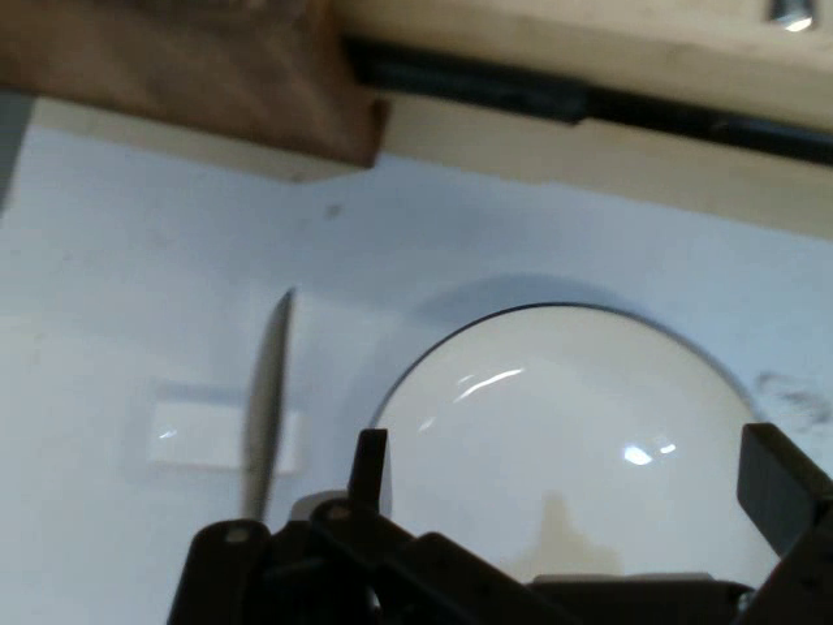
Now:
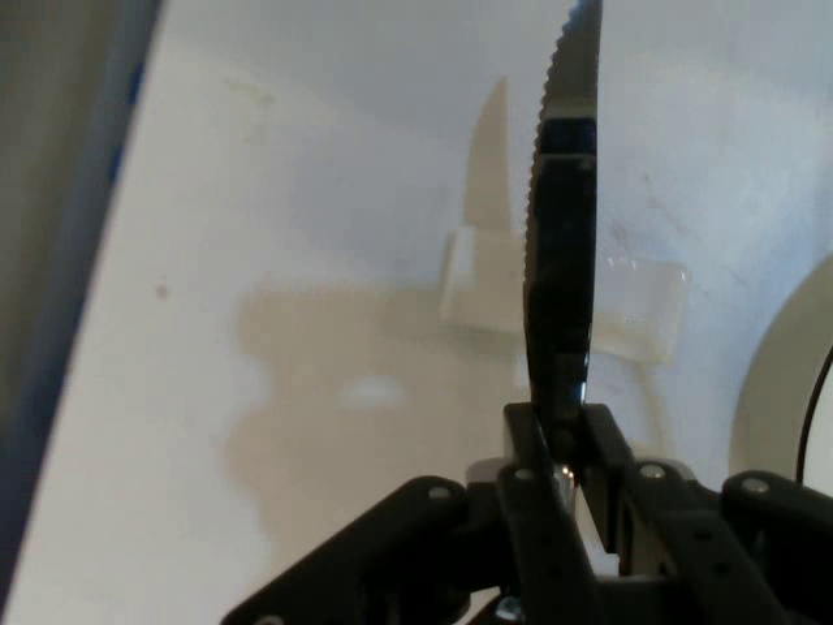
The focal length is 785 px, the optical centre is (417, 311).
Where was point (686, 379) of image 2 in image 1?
[310, 490]
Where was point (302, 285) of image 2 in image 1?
[53, 458]
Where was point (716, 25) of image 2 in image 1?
[306, 265]
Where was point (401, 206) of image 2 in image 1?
[120, 396]
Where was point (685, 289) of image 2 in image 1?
[295, 428]
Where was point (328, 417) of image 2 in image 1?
[71, 552]
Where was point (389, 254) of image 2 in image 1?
[113, 429]
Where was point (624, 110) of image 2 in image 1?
[257, 320]
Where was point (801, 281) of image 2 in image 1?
[372, 415]
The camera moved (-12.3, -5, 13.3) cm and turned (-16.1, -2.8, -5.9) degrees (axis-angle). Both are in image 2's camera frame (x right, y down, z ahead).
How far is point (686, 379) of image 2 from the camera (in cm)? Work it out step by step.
In image 1: (310, 490)
Lens distortion: small
With the camera's turn undone = (310, 490) rotated by (16.1, 2.8, 5.9) degrees = (345, 257)
Shift in x = 345 - 686 = -341 px
Pixels from centre = 345 - 417 = -72 px
Depth = (focal length * move right - pixels from centre * move ahead) / shift = (785 * (-12.3) - (-72) * 13.3) / (-341) = (-9655.5 - (-957.6)) / (-341) = -8697.9 / (-341) = 25.5 cm
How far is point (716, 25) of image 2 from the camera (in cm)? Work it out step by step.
In image 1: (306, 265)
Lens distortion: small
With the camera's turn undone = (306, 265) rotated by (16.1, 2.8, 5.9) degrees = (357, 25)
Shift in x = 357 - 716 = -359 px
Pixels from centre = 357 - 417 = -60 px
Depth = (focal length * move right - pixels from centre * move ahead) / shift = (785 * (-12.3) - (-60) * 13.3) / (-359) = (-9655.5 - (-798)) / (-359) = -8857.5 / (-359) = 24.7 cm
